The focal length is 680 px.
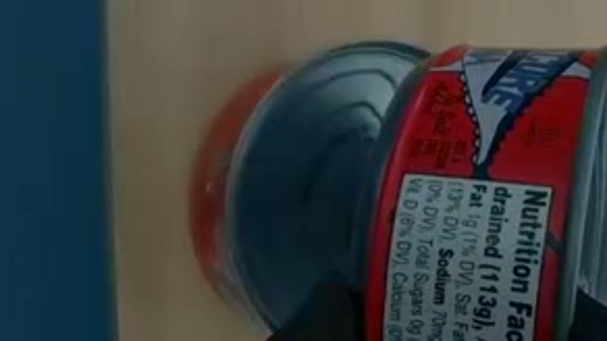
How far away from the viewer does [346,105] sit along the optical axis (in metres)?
0.18

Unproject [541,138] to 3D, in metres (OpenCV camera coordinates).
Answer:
(0.033, -0.004, 0.090)

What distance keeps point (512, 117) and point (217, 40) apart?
0.11 metres

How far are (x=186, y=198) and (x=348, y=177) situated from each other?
44mm

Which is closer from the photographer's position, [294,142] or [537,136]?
[537,136]

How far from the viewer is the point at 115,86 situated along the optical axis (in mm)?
175

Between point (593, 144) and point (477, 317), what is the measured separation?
28 millimetres

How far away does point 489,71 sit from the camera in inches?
4.03

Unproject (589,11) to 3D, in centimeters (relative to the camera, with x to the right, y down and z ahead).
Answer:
(10.6, -5.9, 24.3)

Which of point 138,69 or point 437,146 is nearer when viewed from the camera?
point 437,146

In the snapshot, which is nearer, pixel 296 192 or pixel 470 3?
pixel 296 192

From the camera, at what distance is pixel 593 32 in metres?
0.24

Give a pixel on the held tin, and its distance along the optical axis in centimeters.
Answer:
(495, 275), 8.8 centimeters

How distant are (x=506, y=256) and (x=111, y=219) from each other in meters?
0.12

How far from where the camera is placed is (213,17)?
7.29 inches

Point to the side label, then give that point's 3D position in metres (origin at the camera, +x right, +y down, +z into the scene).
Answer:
(489,335), at (0.025, 0.022, 0.087)

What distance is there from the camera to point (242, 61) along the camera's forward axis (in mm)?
189

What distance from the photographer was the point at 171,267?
0.18 meters

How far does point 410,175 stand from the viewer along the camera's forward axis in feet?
0.32
